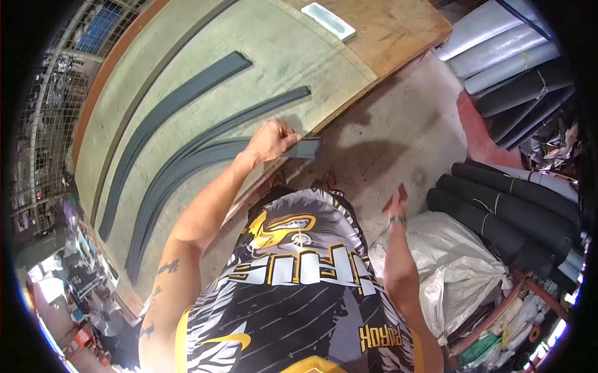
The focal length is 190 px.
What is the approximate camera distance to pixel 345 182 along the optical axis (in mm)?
1319

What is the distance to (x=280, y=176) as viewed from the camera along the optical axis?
1.329 metres

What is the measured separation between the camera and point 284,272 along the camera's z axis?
0.227 m

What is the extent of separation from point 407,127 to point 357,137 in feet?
1.427

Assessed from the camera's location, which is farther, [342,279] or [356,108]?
[356,108]

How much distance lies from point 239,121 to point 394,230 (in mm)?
547

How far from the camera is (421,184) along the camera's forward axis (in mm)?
1295

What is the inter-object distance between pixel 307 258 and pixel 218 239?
4.360 ft

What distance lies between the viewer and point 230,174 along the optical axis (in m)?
0.348

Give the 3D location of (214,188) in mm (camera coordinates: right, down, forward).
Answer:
(-165, -10, 336)

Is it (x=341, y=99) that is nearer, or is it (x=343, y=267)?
(x=343, y=267)

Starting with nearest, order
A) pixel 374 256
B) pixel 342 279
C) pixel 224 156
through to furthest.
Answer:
pixel 342 279, pixel 224 156, pixel 374 256

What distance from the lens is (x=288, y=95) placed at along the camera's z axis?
17.48 inches

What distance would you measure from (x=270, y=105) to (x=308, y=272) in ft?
1.342

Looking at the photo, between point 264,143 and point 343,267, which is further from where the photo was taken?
point 264,143

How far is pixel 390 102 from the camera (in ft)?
3.942

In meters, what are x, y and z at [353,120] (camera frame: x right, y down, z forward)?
(0.366, -0.513, 1.235)

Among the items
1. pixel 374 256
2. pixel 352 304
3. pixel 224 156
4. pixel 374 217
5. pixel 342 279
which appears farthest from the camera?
pixel 374 217

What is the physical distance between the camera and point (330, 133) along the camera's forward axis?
1.249 metres

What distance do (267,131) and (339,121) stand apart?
38.77 inches

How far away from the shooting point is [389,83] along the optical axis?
1.158 meters

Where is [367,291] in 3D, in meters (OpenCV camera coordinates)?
(0.085, 0.125, 0.213)

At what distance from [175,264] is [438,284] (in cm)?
102.4
